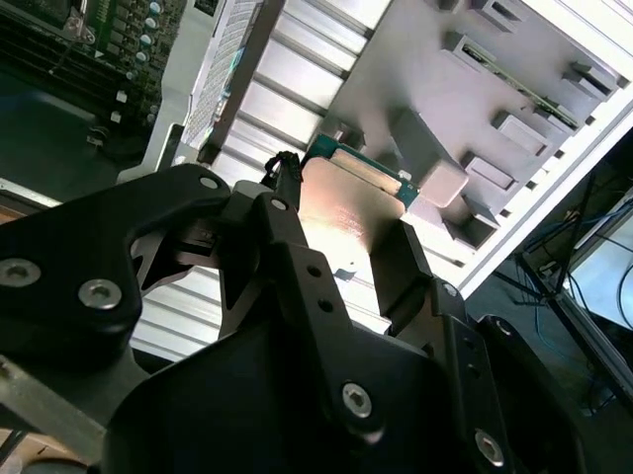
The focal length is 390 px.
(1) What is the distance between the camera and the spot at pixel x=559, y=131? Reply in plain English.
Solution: About 377 mm.
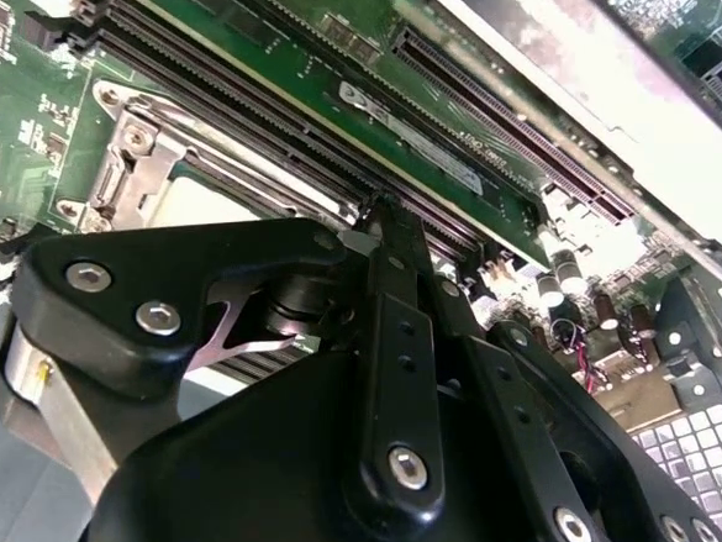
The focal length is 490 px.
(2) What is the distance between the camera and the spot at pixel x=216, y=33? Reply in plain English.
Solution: About 101 mm.
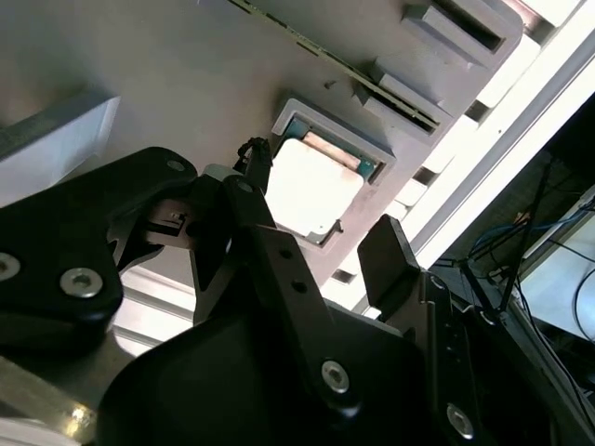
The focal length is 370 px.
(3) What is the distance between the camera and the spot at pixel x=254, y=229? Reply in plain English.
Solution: About 95 mm.
